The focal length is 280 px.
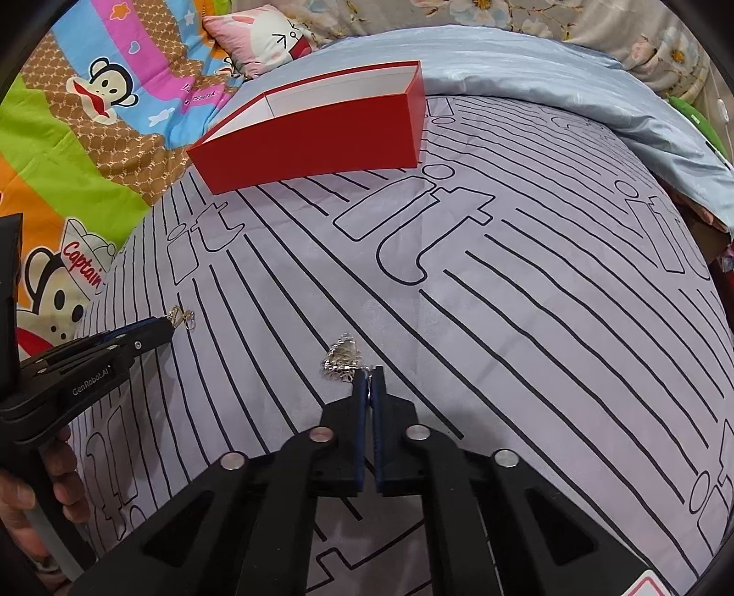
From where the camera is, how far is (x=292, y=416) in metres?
0.127

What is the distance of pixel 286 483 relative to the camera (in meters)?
0.057

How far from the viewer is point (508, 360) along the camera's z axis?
118 millimetres

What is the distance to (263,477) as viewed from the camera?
0.209 ft

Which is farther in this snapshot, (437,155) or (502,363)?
(437,155)

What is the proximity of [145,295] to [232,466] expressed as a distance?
0.236 meters

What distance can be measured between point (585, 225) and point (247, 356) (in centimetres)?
23.1

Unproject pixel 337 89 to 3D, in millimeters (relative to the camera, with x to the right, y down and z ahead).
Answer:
(-41, -293, 296)

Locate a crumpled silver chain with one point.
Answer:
(341, 358)

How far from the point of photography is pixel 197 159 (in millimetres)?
226

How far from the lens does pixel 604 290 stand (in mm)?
120

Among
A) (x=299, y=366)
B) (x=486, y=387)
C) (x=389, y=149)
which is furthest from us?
(x=389, y=149)

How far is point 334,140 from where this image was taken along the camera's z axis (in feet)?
0.652

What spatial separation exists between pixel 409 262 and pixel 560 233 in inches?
3.99

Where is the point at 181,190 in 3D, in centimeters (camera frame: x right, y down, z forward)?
(-26.4, -16.7, 31.3)

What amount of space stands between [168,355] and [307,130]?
0.663ft

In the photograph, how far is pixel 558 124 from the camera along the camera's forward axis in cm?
22.4

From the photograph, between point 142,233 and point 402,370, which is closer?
point 402,370

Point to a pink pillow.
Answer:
[261,41]
